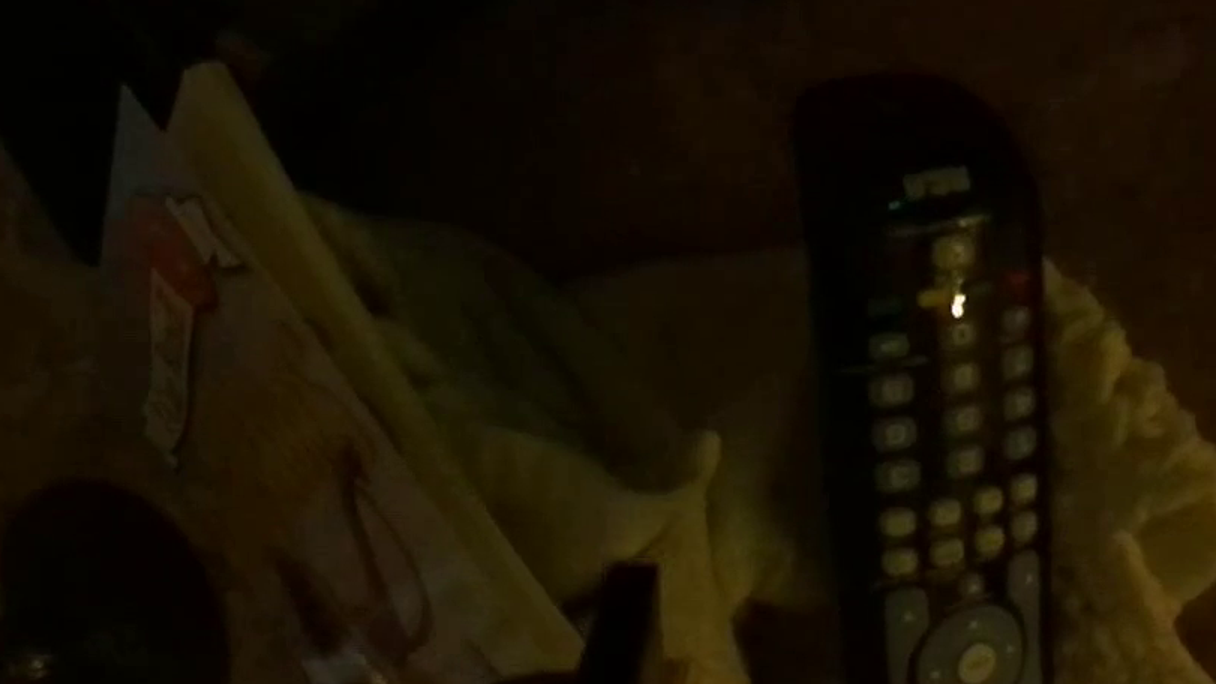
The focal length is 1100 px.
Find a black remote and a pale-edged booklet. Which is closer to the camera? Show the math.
Black remote: pixel (958, 405), depth ≈ 20.9 cm
Pale-edged booklet: pixel (314, 495), depth ≈ 24.4 cm
Comparison: 20.9 < 24.4
Closer: black remote
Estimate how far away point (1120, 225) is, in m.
0.23
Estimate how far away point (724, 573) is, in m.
0.22
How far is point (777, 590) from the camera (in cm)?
23.0
